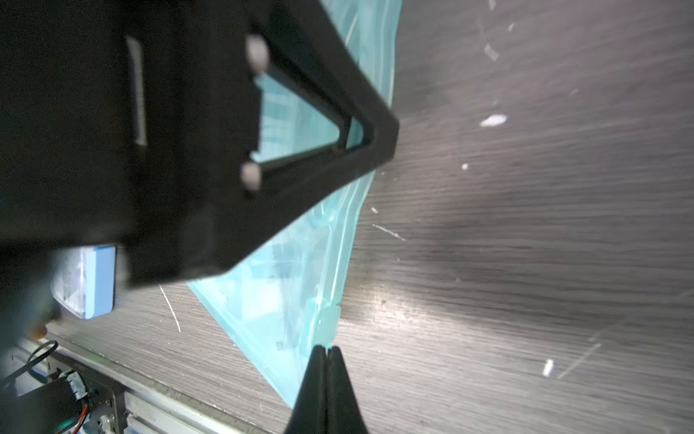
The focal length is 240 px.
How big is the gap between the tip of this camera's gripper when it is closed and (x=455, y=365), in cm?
8.3

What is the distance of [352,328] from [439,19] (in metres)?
0.17

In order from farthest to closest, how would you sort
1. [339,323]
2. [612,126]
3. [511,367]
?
[339,323]
[511,367]
[612,126]

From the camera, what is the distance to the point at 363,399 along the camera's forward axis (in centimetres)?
16.4

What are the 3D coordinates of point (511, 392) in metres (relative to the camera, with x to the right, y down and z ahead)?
(0.092, 0.084, 0.126)

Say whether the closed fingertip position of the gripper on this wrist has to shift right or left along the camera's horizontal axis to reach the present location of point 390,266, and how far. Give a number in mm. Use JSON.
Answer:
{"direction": "right", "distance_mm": 33}

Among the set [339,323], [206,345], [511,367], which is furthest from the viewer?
[206,345]

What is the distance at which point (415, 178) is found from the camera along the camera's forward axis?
0.14 meters

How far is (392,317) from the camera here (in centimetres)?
15.0

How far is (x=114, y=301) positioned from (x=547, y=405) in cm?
40.7

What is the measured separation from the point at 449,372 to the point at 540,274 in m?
0.07

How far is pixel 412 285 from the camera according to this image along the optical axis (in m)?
0.14

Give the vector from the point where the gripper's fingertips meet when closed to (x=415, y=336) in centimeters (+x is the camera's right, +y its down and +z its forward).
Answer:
(4.7, 1.5, 5.0)

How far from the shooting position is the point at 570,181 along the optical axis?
0.353 ft

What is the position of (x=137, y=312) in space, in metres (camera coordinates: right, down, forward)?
(-0.223, 0.098, 0.274)

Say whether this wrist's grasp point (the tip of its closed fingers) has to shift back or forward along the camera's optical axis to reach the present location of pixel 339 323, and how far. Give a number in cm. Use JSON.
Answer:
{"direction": "forward", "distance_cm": 7.1}

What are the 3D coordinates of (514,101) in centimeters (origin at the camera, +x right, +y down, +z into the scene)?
(8.4, -5.1, 11.3)

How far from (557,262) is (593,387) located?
0.06 meters

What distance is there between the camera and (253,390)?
209 mm

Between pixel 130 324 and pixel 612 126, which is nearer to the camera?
pixel 612 126

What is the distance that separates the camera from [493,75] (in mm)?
116

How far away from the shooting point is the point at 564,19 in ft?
0.34

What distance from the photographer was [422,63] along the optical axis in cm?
12.8

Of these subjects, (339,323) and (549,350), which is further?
(339,323)

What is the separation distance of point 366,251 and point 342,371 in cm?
8.1

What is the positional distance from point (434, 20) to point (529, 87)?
0.06 metres
